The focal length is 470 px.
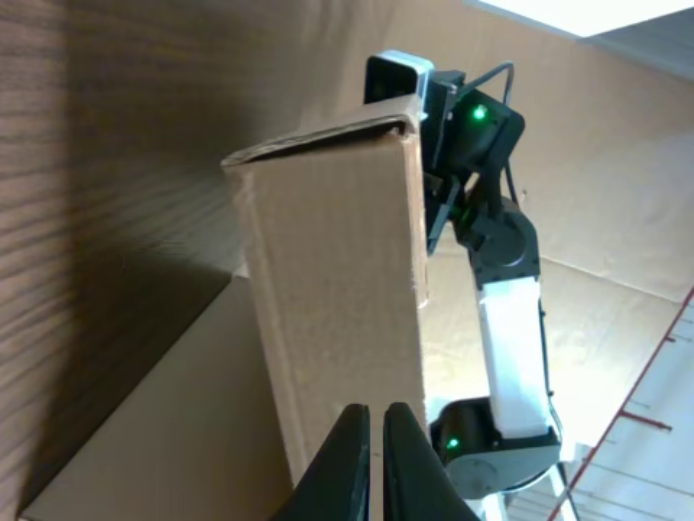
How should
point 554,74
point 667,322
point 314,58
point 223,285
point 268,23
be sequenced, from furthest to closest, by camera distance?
point 667,322
point 554,74
point 314,58
point 223,285
point 268,23

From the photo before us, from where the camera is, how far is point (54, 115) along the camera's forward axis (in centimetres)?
11.4

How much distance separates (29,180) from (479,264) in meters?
0.35

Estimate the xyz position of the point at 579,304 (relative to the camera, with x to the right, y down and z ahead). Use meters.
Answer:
(0.515, 0.098, 1.011)

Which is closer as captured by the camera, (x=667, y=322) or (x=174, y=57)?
(x=174, y=57)

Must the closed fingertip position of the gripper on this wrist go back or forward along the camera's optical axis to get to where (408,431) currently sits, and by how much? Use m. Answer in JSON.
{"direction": "back", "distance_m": 0.018}

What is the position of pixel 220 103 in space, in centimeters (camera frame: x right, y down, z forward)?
(-5.7, -7.1, 21.5)

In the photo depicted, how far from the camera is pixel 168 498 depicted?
0.16 metres

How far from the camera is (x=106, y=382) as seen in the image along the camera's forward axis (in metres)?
0.18

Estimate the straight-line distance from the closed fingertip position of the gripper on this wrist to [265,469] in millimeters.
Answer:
104

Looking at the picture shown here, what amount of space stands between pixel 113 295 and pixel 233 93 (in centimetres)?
11.3

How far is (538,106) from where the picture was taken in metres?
0.89

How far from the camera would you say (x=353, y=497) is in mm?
61

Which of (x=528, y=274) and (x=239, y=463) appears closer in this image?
(x=239, y=463)

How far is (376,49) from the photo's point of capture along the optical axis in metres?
0.86

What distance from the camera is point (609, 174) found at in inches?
35.93

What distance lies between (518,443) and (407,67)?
37.7cm

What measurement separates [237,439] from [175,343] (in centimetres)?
7.8

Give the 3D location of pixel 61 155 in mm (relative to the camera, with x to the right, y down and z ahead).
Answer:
(-71, -26, 120)

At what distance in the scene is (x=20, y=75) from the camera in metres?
0.10

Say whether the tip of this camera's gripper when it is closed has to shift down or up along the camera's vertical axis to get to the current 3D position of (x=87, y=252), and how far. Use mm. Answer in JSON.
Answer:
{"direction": "up", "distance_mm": 36}

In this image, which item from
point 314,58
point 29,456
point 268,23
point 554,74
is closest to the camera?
point 29,456

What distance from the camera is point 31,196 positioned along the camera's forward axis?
0.11 m

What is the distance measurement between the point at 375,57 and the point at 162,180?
18.8 cm

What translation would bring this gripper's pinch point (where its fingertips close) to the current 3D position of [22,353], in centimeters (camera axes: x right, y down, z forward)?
(-9.1, -0.9, 3.4)

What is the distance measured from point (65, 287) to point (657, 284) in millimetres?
1135

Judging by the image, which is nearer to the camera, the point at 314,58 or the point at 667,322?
the point at 314,58
